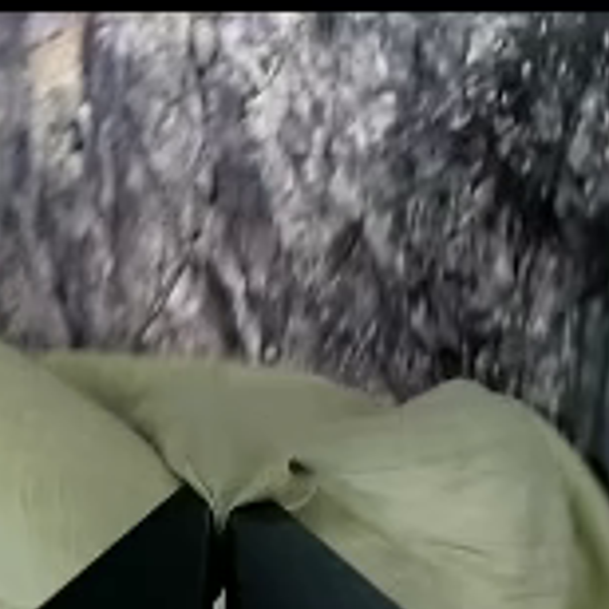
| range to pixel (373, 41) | 416mm. |
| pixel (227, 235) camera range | 440mm. |
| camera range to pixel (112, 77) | 451mm. |
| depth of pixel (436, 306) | 419mm. |
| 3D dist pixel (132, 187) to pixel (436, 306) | 160mm. |
